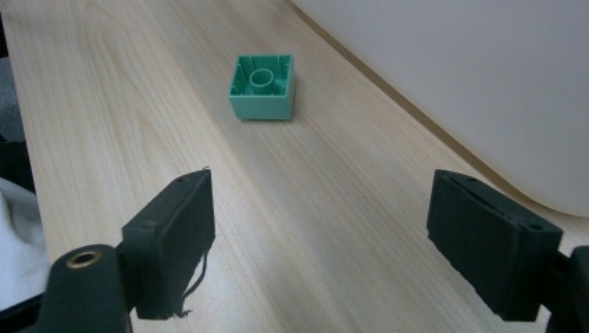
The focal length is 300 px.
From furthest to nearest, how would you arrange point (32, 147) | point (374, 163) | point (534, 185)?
point (32, 147) > point (374, 163) > point (534, 185)

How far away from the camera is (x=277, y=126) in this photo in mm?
172

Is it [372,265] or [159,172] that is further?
[159,172]

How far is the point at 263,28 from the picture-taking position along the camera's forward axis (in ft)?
0.711

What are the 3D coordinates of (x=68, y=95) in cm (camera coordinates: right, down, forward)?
(-15.3, -4.8, 20.3)

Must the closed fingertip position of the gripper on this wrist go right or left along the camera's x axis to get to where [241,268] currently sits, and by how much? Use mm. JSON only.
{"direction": "left", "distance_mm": 33}

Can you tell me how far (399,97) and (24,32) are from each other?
0.296 metres

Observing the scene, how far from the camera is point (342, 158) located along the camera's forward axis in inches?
6.22

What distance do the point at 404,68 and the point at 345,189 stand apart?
6.6 centimetres

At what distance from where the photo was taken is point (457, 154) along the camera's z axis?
0.153 m

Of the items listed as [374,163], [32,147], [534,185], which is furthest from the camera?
[32,147]

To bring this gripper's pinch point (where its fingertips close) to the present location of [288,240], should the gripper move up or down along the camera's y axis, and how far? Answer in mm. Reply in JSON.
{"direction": "down", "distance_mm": 28}

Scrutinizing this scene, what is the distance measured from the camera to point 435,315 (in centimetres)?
11.9

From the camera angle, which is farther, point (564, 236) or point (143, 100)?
point (143, 100)

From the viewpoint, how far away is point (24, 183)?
0.244 m

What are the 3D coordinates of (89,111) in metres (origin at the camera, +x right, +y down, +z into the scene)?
(-0.132, -0.035, 0.193)

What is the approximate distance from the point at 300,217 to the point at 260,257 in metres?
0.026

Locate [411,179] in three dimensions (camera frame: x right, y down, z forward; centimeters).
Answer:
(5.8, 0.7, 14.9)

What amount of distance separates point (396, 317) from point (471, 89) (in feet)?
0.316

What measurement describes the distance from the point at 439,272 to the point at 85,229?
17.0 centimetres

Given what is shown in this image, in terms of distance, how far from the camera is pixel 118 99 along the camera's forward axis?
19.6 centimetres

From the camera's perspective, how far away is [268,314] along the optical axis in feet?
0.410

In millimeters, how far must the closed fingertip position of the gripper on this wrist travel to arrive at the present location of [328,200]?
37

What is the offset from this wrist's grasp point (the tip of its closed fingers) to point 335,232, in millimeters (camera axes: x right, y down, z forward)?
(10, 24, 27)

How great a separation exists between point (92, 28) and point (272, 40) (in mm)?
150

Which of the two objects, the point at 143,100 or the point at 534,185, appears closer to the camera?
the point at 534,185

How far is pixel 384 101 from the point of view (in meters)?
0.174
